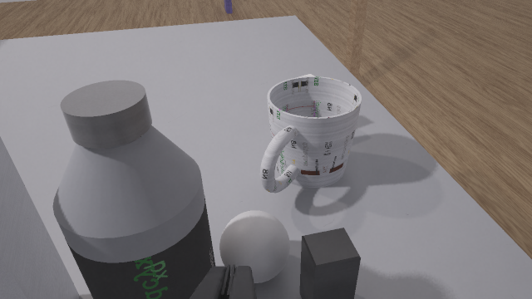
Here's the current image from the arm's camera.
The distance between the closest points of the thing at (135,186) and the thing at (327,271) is 4.7 cm.
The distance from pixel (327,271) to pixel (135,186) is 10.2 cm.
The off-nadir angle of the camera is 56 deg.
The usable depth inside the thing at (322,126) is 6.3 cm.
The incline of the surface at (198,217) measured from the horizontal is 89 deg.
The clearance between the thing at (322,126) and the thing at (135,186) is 6.1 cm.
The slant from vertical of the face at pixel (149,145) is 33 deg.
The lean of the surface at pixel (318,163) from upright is 6 deg.
